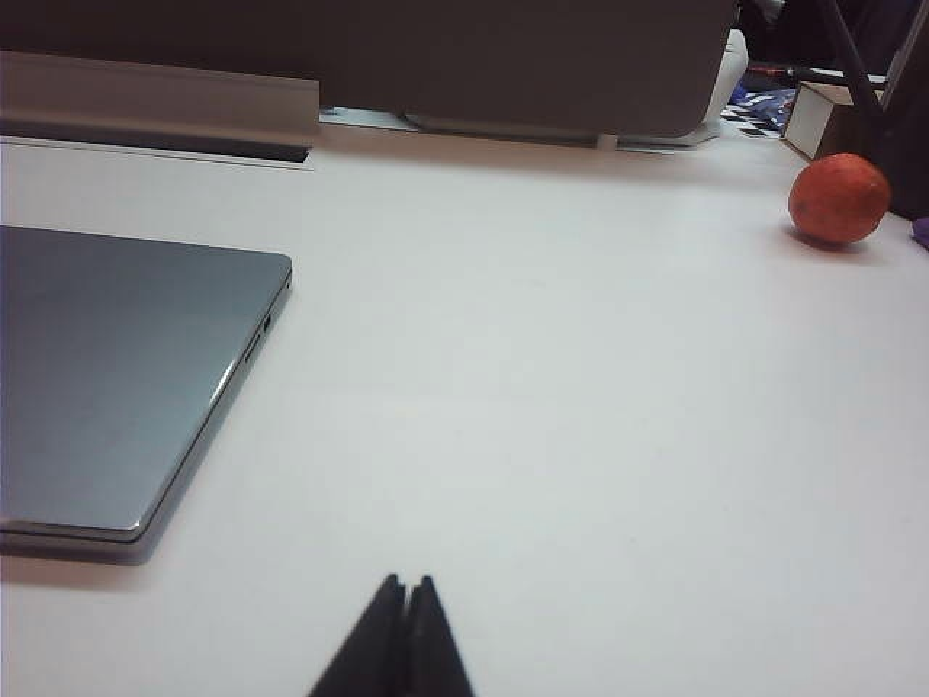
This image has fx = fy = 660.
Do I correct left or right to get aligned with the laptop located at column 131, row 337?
left

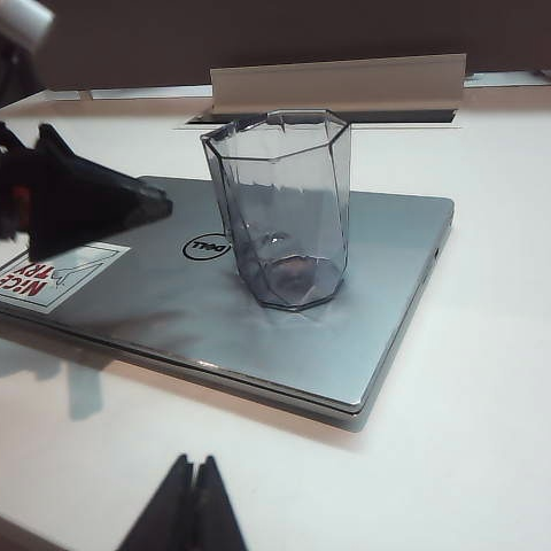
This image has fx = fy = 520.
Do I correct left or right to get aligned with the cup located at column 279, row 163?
right

